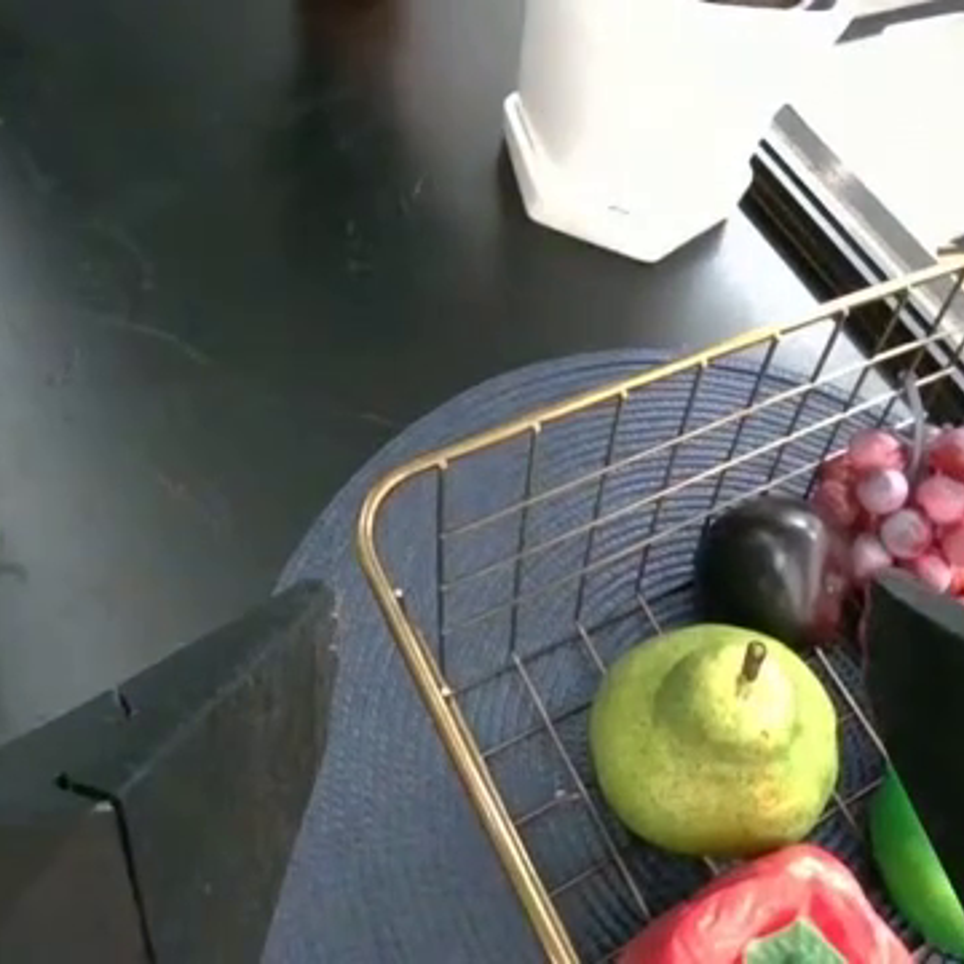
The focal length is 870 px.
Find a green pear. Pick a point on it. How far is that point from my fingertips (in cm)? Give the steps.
Where the fingertips would meet: at (622, 623), depth ≈ 10.9 cm
Green pear: at (718, 737), depth ≈ 24.1 cm
Forward = object depth - fingertip depth = 24.1 - 10.9 = 13.2 cm
Right of the fingertips ≈ 4.0 cm
Down from the fingertips ≈ 5.5 cm
Straight-line distance = √(forward² + right² + down²) = √(13.2² + 4.0² + 5.5²) = 14.8 cm
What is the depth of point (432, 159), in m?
0.446
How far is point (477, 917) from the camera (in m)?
0.280
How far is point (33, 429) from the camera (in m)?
0.336
